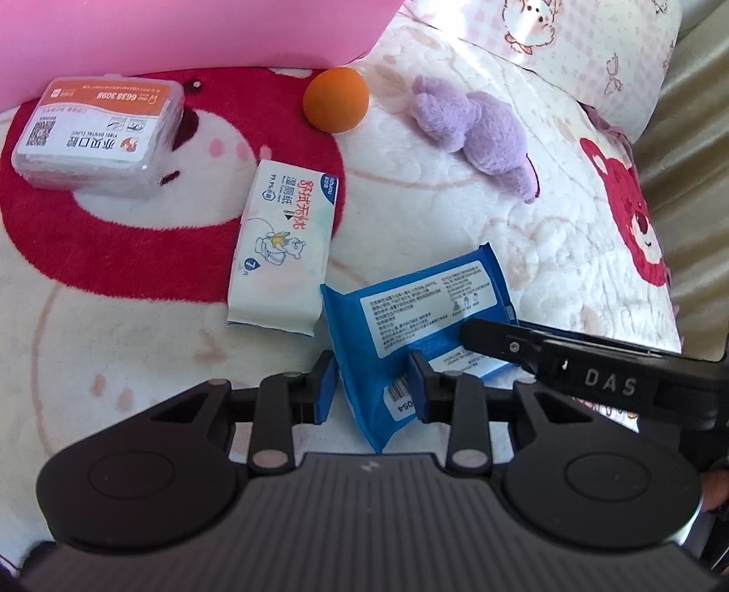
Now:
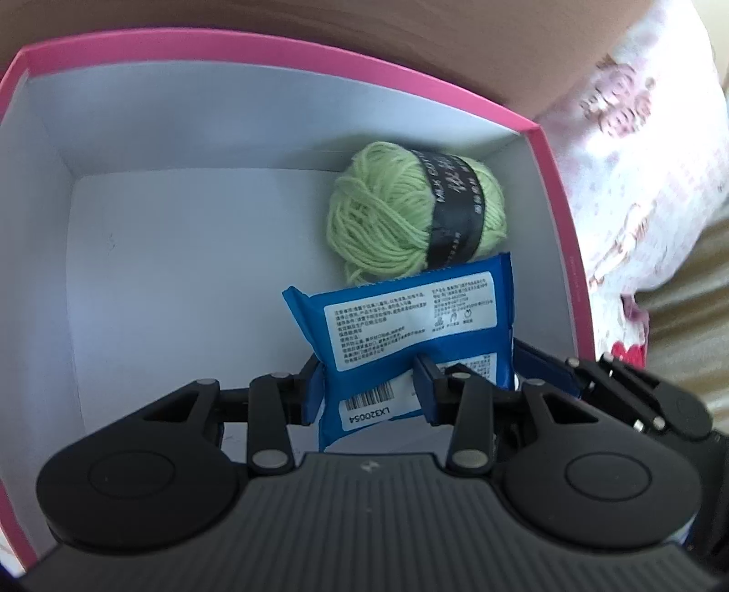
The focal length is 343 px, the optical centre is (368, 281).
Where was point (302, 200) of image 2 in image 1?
out of view
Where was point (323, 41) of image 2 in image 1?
out of view
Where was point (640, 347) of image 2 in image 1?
[627, 168]
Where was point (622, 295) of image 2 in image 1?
[582, 103]
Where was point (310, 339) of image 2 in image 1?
moved
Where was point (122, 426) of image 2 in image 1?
on the gripper
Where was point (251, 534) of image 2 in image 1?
on the gripper
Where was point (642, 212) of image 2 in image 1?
out of view
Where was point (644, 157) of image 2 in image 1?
out of view
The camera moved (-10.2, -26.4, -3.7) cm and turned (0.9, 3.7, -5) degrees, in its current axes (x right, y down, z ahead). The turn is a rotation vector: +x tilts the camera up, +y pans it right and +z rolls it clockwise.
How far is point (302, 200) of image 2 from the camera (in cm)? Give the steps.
Same point in image 1: out of view, so can't triangulate
Depth by eye ≈ 20.9 cm
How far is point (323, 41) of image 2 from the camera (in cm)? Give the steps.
Same point in image 1: out of view, so can't triangulate
Depth by eye ≈ 13.7 cm
